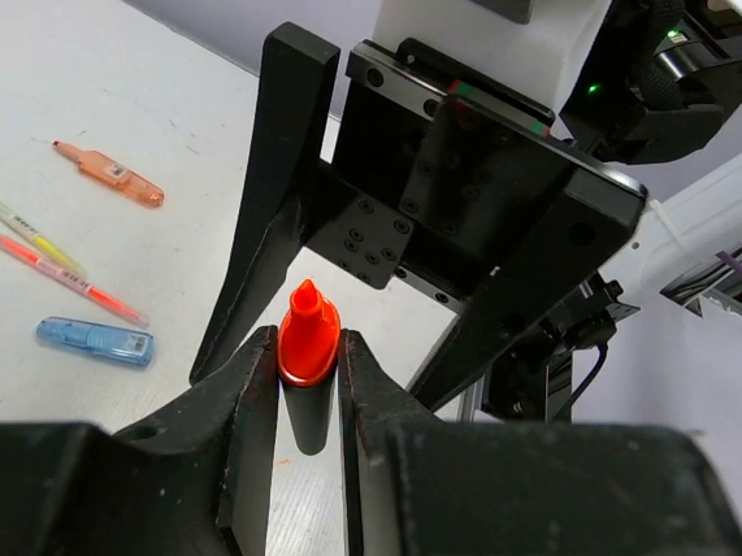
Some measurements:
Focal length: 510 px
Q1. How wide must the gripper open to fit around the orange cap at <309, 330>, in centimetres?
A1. Probably around 1.5 centimetres.

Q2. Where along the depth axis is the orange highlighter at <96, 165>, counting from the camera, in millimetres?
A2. I'd say 487 millimetres.

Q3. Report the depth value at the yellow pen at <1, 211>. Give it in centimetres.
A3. I'd estimate 42.9 centimetres.

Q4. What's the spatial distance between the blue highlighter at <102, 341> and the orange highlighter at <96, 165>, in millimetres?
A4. About 190 millimetres, straight-line.

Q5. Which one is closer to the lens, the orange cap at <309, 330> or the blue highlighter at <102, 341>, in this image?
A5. The nearer one is the orange cap.

